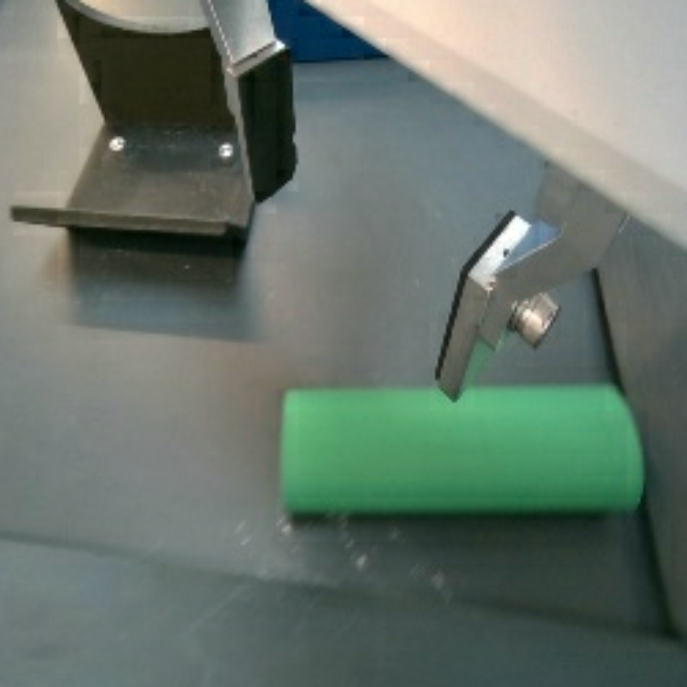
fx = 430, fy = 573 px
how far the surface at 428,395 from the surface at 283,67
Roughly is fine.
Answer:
12 centimetres
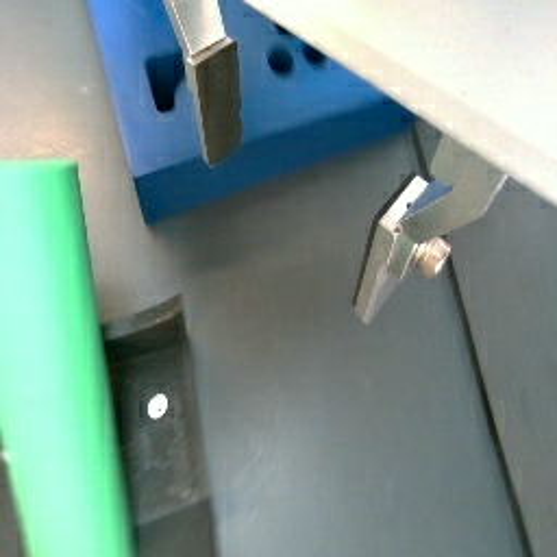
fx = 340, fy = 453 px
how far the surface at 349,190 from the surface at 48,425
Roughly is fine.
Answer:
23 centimetres
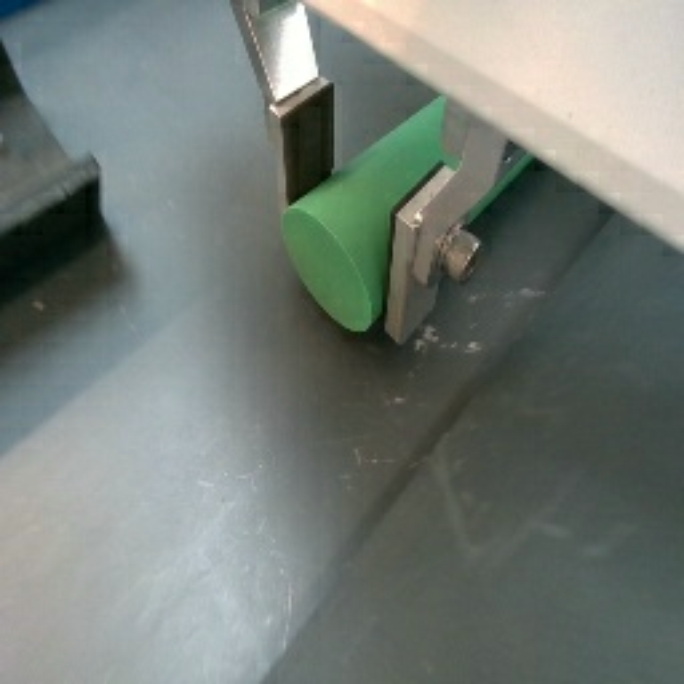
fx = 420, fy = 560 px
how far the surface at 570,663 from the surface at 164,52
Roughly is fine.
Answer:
26 centimetres
